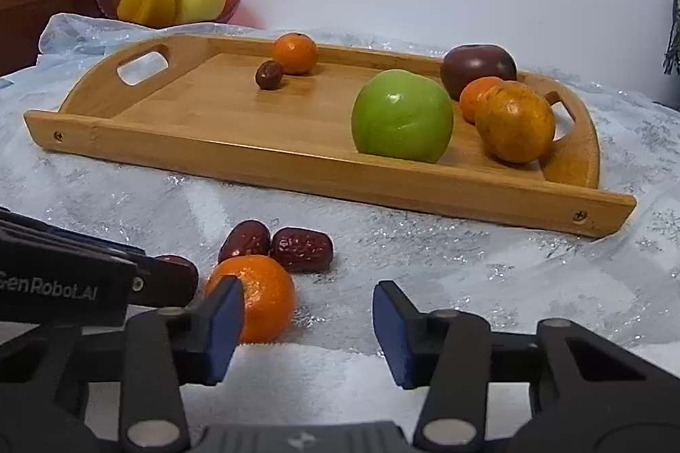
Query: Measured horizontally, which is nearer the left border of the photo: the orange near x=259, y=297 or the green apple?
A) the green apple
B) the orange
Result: B
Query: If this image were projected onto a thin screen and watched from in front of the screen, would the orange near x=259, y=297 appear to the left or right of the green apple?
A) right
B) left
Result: B
